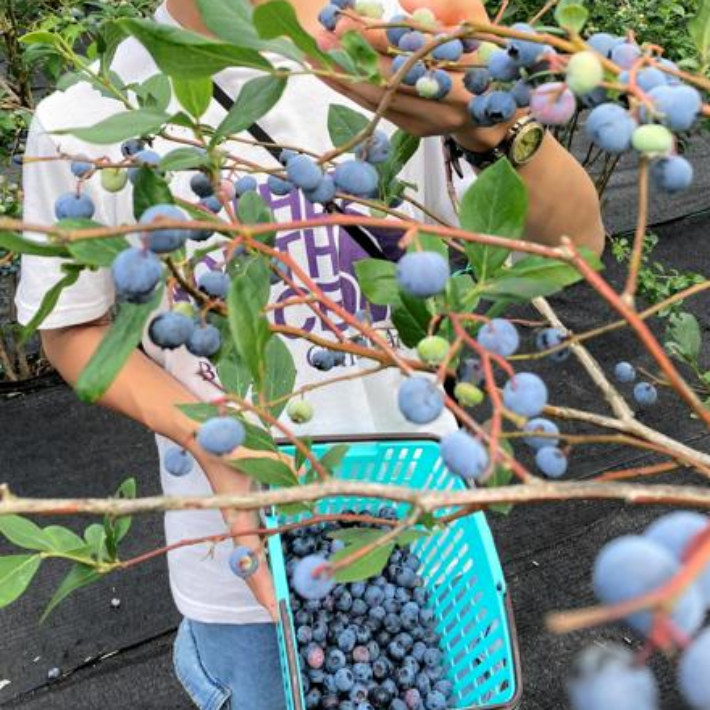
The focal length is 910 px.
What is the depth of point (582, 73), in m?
0.44
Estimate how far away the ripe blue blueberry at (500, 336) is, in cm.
50.0
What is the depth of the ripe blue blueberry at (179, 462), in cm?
86.3
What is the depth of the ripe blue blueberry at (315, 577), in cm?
46.7
